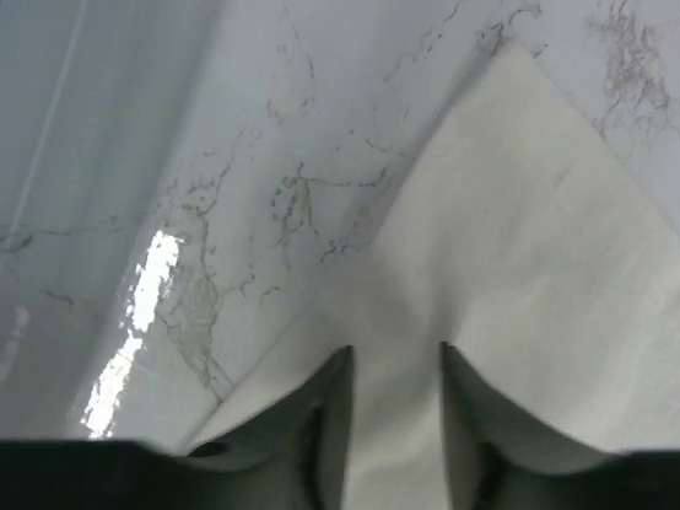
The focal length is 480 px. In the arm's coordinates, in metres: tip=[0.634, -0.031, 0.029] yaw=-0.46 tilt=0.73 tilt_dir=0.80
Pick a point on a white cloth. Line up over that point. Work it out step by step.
White cloth: at (522, 251)
Where the gripper would land: (387, 349)
Offset right in the image ≈ 0.046 m
Offset up in the image ≈ 0.031 m
Image right, in the arm's axes = (cos(yaw), sin(yaw)) = (cos(-0.46), sin(-0.46)) = (0.896, -0.444)
Image up, in the arm's axes = (-sin(yaw), cos(yaw)) = (0.444, 0.896)
Move = offset right × image right + offset up × image up = 0.046 × (0.896, -0.444) + 0.031 × (0.444, 0.896) = (0.055, 0.007) m
New position = tip + move = (0.634, -0.031) + (0.055, 0.007) = (0.689, -0.024) m
Length of the move = √(0.055² + 0.007²) = 0.055 m
Already lined up (within 0.02 m)? 0.055 ≥ 0.02, so no
